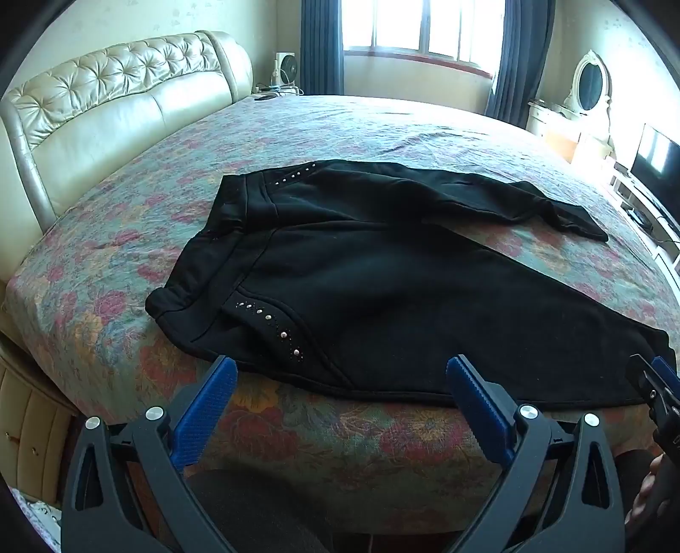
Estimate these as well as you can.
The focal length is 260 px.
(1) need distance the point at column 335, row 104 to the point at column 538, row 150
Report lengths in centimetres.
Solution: 98.7 centimetres
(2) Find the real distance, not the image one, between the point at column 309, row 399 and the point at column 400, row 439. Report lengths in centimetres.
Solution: 8.3 centimetres
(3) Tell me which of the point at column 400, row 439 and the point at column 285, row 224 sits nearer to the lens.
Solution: the point at column 400, row 439
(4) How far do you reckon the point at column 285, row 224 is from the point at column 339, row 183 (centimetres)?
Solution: 13.1 centimetres
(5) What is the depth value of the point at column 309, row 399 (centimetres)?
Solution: 20.2 centimetres
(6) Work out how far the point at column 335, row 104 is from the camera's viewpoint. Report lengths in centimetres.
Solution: 99.9 centimetres
